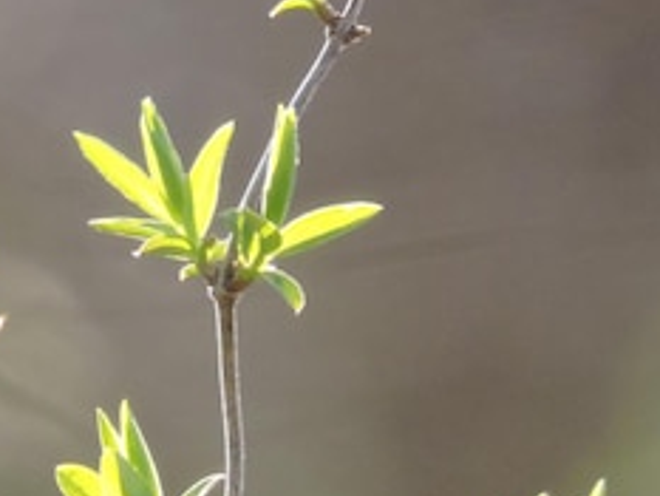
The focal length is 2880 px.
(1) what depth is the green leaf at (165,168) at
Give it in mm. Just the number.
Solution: 417
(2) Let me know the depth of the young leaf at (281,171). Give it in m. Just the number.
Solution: 0.409
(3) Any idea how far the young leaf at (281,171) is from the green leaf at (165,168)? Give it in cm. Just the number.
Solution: 1.8
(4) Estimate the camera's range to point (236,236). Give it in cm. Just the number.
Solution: 40.9
